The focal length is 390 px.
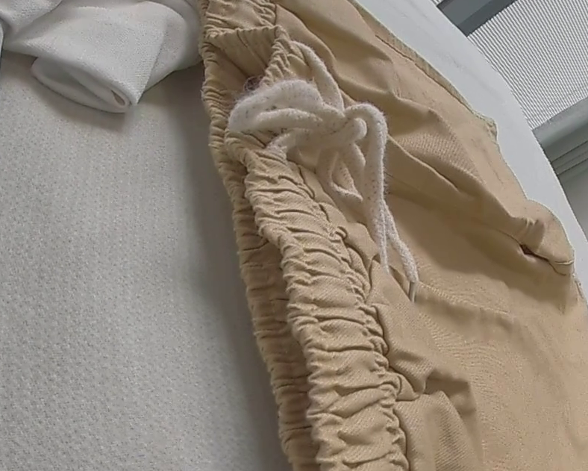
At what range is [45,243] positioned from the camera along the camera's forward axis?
9.3cm

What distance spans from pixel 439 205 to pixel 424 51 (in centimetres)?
36.4

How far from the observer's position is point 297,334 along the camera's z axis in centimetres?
8.5

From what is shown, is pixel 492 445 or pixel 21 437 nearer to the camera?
pixel 21 437

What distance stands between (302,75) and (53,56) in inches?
3.13

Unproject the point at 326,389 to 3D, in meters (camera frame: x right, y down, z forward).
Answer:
(0.006, 0.032, 0.078)

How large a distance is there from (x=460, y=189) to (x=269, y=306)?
0.153 m

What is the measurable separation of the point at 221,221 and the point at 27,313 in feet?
0.219

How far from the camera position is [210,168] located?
0.471ft

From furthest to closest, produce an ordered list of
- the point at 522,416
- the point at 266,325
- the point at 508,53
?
1. the point at 508,53
2. the point at 522,416
3. the point at 266,325

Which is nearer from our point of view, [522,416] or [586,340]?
[522,416]

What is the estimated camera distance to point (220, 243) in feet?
0.416

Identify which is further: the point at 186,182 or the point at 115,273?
the point at 186,182

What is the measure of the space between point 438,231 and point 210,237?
14.1 cm

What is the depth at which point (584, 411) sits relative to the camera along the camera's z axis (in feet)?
0.846

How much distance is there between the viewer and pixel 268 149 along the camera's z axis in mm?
119

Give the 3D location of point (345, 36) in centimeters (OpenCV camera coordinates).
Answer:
(2.0, -9.0, 17.3)

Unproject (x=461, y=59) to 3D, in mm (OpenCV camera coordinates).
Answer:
(300, -353, 704)

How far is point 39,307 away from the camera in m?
0.083

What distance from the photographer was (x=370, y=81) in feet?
0.590

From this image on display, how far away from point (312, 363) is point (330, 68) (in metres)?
0.131

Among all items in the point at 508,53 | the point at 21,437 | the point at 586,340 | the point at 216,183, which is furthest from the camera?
the point at 508,53

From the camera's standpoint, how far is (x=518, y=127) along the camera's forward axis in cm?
83.2
